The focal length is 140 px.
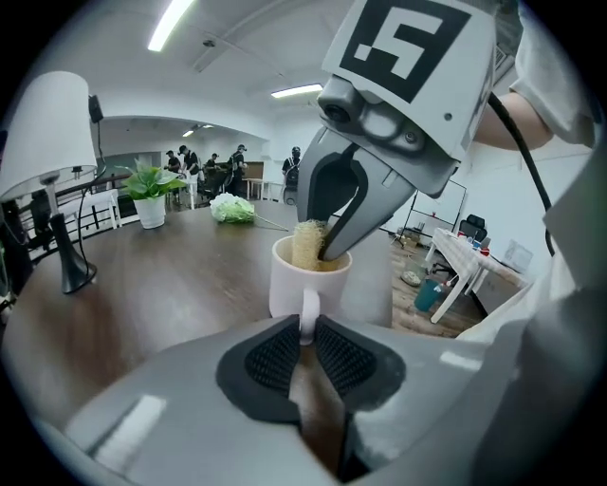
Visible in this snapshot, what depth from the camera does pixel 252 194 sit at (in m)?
4.07

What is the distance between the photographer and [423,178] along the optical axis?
64 mm

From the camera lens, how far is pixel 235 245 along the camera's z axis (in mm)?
319

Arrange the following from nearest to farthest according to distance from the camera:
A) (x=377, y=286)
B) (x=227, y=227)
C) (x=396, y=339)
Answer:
(x=396, y=339) < (x=377, y=286) < (x=227, y=227)

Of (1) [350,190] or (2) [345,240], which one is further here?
(1) [350,190]

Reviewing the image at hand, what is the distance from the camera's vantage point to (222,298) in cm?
17.6

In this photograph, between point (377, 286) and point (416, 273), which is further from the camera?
point (416, 273)

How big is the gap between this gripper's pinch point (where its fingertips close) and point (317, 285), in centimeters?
2.6

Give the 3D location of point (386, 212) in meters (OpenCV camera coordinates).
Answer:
(0.055, -0.022, 0.088)

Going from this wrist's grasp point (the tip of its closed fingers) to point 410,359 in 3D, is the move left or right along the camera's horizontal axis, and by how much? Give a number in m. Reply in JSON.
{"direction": "right", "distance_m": 0.033}

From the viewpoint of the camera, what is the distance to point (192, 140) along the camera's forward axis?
2.96 meters

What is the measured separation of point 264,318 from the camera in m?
0.16

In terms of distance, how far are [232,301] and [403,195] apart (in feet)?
0.71

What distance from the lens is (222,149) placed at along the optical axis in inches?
146.58

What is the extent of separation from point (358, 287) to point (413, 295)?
165.2 centimetres

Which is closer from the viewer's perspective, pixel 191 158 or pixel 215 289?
pixel 215 289

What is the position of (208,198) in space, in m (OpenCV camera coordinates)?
(-2.483, -1.172, 3.184)

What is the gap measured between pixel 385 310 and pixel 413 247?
12.173 ft

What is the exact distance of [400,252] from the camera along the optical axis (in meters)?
2.51

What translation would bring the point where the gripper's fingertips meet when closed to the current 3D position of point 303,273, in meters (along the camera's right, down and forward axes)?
(-0.010, -0.027, 0.019)

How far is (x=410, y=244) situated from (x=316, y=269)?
3801 mm

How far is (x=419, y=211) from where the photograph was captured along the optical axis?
286.9 cm

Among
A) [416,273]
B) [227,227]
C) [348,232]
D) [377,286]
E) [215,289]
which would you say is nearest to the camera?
[348,232]

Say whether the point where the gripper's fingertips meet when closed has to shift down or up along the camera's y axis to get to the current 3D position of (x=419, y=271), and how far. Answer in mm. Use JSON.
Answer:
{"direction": "down", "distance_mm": 293}

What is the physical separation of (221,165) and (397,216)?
4523mm

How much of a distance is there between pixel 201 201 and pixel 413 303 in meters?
4.67

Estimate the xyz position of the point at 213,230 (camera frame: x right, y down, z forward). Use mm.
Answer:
(-268, -42, 380)
